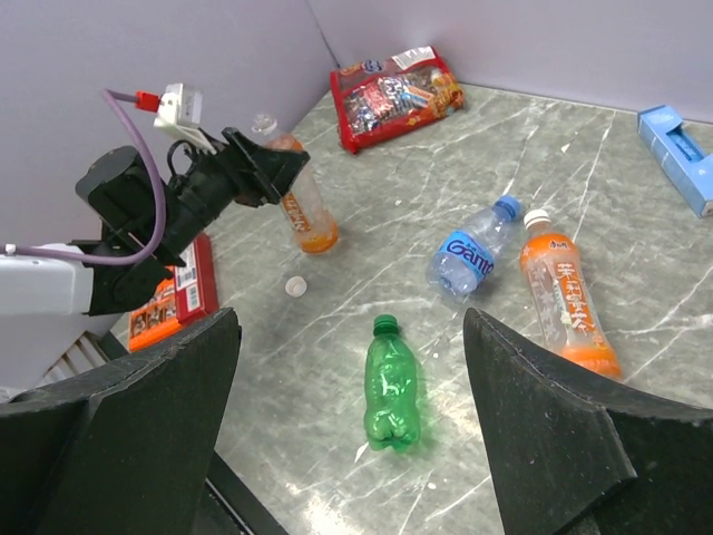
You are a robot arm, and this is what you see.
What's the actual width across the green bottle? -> 5.9 centimeters.
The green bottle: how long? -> 15.7 centimeters.
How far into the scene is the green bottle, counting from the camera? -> 47.3 centimeters.
